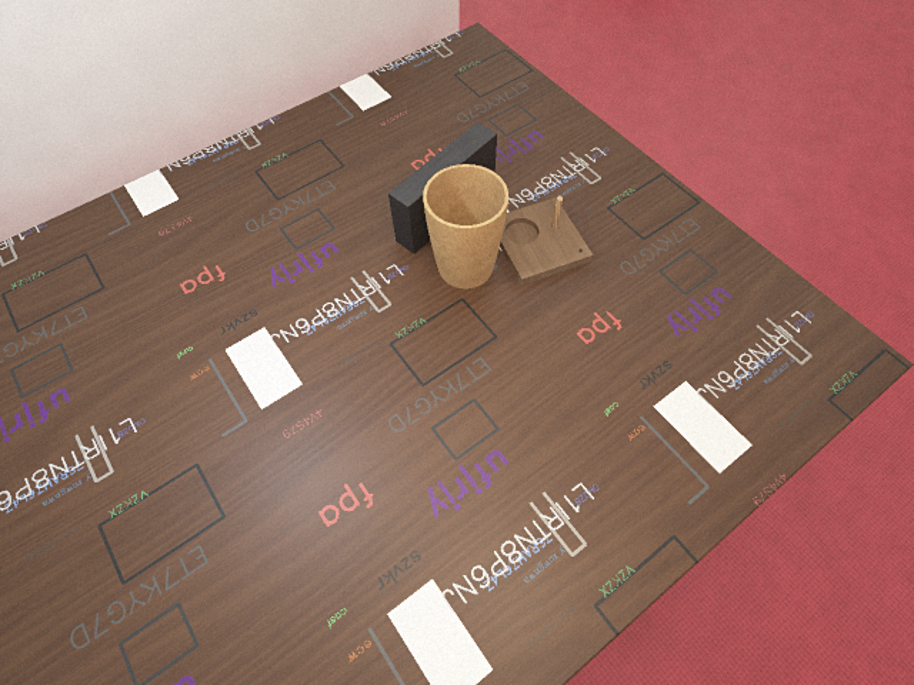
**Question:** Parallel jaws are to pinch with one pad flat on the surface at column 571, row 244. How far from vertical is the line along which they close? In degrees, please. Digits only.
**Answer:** 1

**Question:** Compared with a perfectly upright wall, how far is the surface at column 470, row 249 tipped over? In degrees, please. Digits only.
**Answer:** 4

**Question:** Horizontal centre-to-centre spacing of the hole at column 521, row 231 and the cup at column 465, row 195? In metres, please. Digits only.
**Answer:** 0.09

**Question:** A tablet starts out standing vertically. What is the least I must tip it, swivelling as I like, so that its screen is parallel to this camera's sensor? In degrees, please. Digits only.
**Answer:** 61

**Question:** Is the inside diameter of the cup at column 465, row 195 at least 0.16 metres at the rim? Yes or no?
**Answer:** no

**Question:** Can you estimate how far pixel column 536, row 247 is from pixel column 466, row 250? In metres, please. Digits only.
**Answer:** 0.13

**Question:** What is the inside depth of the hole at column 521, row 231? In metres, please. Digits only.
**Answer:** 0.01

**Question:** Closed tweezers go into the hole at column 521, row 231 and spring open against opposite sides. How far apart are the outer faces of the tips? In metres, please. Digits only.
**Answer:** 0.04

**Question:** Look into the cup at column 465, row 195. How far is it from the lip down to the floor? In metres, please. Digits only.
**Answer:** 0.13

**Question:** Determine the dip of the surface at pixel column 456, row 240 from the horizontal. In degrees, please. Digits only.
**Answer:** 87

